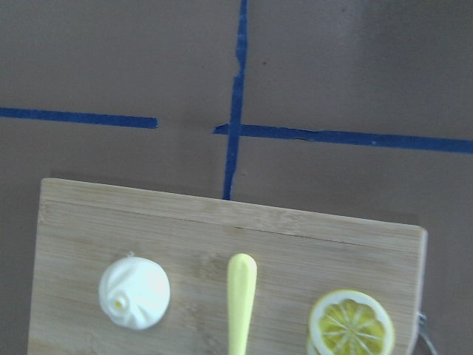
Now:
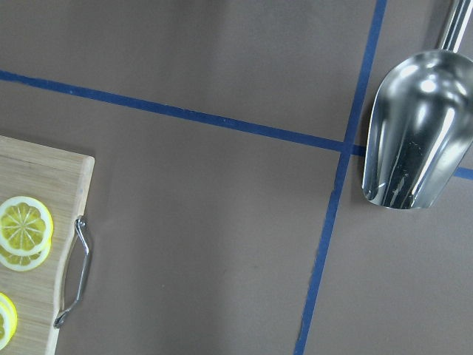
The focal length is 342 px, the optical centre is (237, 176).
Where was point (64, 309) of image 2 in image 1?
out of view
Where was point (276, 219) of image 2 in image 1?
out of view
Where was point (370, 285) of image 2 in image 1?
out of view
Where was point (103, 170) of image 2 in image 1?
[434, 242]
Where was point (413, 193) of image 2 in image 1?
out of view
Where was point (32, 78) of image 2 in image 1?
[319, 132]
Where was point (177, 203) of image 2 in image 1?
out of view
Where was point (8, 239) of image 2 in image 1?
[332, 349]
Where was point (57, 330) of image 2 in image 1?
out of view
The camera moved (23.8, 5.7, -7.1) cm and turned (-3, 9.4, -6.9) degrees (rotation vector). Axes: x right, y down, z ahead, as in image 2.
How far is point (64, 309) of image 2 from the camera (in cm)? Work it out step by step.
Same point in image 1: out of view, so can't triangulate
Depth ≈ 35.2 cm
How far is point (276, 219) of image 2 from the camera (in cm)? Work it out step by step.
Same point in image 1: out of view, so can't triangulate
Depth ≈ 34.9 cm
